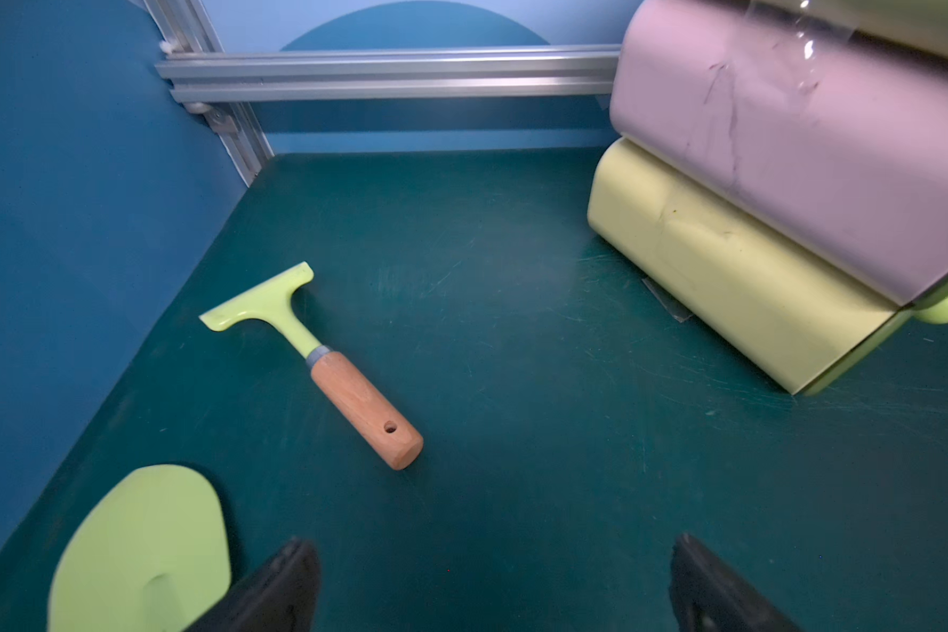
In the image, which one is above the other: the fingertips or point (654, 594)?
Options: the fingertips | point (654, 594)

the fingertips

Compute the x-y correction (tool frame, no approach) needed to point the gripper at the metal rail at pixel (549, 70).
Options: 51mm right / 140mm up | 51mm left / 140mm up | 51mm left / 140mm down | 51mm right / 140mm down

51mm right / 140mm up

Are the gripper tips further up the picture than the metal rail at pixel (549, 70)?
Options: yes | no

no

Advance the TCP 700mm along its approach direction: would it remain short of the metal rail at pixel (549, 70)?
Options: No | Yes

No

